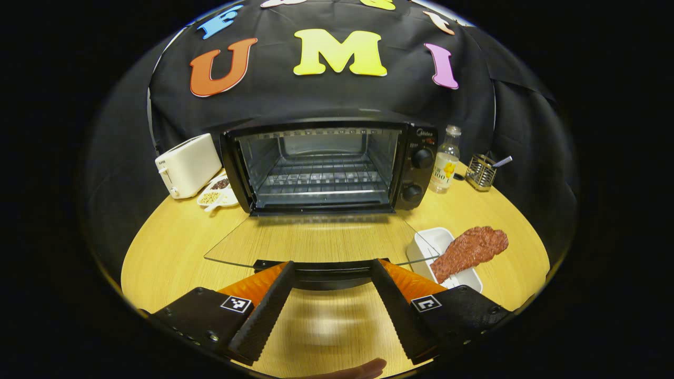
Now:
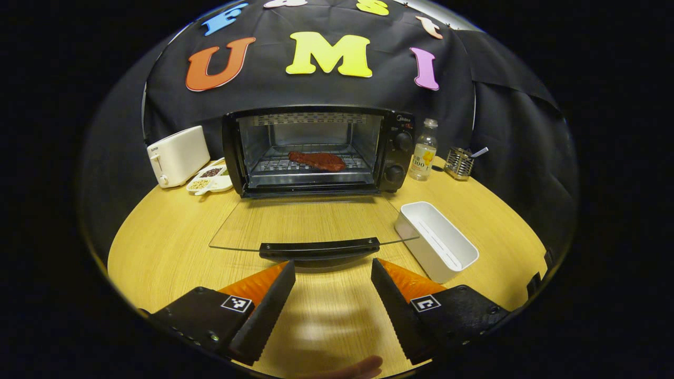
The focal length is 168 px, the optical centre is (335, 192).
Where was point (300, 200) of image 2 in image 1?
[311, 218]
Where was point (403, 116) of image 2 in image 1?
[424, 130]
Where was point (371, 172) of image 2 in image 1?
[387, 191]
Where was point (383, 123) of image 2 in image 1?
[400, 139]
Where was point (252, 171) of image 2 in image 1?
[260, 187]
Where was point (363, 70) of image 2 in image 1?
[377, 68]
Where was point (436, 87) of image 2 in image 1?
[455, 86]
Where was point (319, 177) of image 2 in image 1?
[331, 195]
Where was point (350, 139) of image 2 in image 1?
[365, 147]
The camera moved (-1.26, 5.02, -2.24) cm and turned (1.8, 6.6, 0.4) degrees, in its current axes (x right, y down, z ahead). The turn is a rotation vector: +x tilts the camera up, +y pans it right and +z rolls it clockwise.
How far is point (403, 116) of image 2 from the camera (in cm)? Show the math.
Same point in image 1: (424, 130)
Lens distortion: too large to triangulate
Depth ≈ 24.5 cm
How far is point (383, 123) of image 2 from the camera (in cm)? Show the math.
Same point in image 1: (400, 139)
Lens distortion: too large to triangulate
Depth ≈ 25.9 cm
